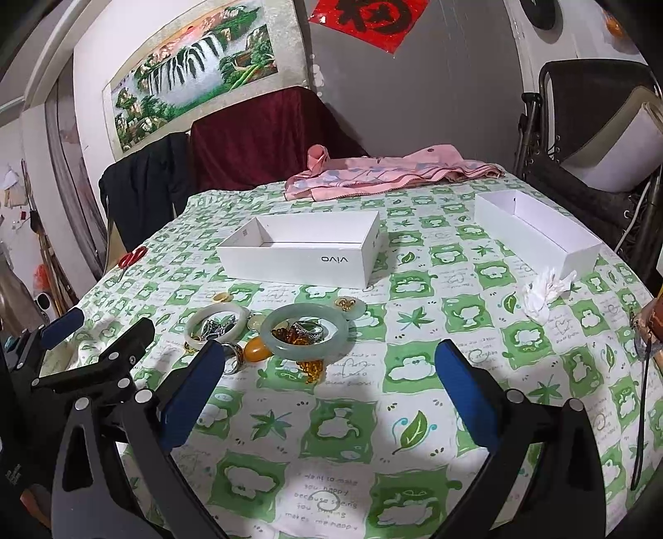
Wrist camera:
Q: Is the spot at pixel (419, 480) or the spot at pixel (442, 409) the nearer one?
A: the spot at pixel (419, 480)
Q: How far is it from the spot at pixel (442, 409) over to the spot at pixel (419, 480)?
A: 5.0cm
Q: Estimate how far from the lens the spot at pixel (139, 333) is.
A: 12.6cm
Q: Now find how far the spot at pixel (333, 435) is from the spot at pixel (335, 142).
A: 83.3cm
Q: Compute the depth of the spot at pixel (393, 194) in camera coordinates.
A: 46.6cm
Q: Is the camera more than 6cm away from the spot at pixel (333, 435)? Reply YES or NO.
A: YES
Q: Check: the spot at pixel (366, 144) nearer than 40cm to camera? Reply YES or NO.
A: NO
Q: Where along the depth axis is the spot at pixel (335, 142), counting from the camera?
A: 77.5cm
